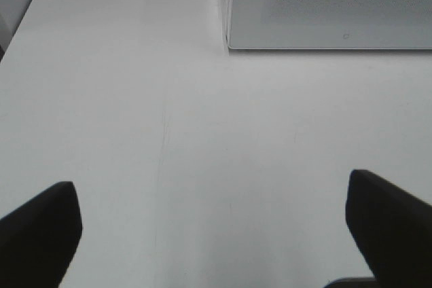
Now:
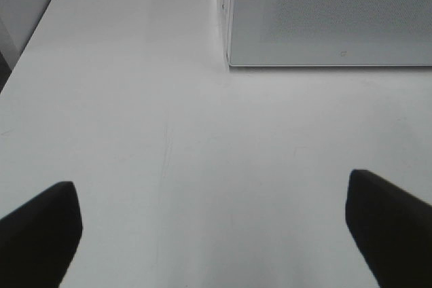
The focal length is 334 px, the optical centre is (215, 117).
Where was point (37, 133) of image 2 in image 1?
[30, 117]
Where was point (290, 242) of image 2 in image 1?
[288, 230]
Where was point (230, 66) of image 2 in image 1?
[230, 49]
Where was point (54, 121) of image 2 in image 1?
[47, 105]
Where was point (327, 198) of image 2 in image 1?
[326, 185]
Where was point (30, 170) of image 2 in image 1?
[23, 155]
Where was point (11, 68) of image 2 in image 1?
[4, 50]
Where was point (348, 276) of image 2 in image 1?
[347, 265]
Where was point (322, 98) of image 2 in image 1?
[324, 83]
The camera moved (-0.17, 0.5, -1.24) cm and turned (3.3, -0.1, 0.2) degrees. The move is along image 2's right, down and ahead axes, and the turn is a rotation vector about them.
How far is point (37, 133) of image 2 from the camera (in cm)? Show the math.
Match in image 1: (30, 117)
Lens distortion: small
Without the rotation = (30, 117) rotated by (-3.3, 0.1, -0.2) degrees = (30, 137)
Parallax in x = 30 - 37 = -7 px, too small to triangulate
Estimated depth ≈ 44.6 cm
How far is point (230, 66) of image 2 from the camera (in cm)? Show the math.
Match in image 1: (230, 49)
Lens distortion: small
Without the rotation = (230, 49) rotated by (-3.3, 0.1, -0.2) degrees = (230, 69)
Parallax in y = 69 - 66 = 3 px, too small to triangulate
Estimated depth ≈ 53.9 cm
